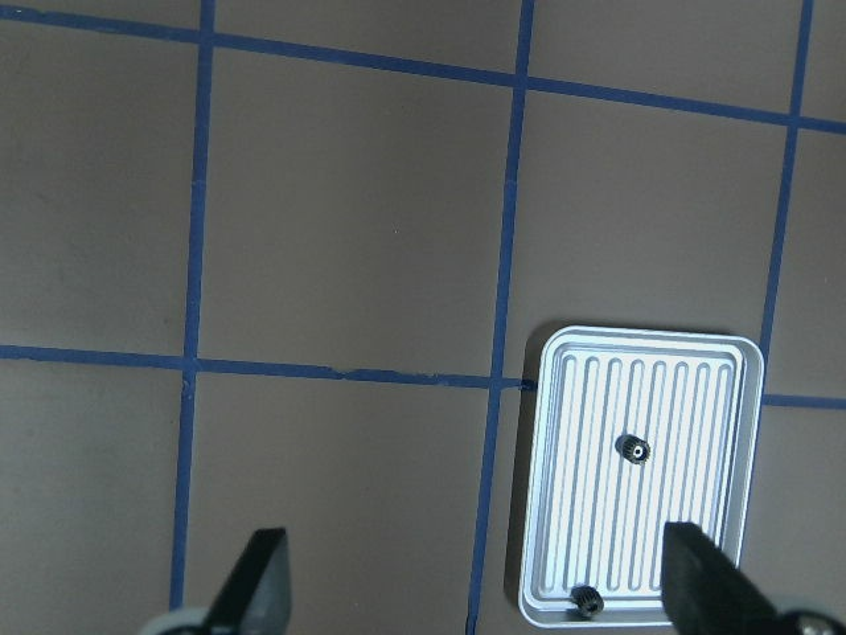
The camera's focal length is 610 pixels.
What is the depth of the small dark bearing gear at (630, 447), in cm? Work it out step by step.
True size ≈ 2.9 cm
Endpoints: (616, 440), (648, 456)
Size in pixels = √((648 − 616)² + (456 − 440)²) = 36 px
Depth = focal length × true size / size in pixels = 610 × 2.9 / 36 = 49.1 cm
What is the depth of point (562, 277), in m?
0.504
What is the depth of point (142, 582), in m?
0.482
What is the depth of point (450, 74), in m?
0.474
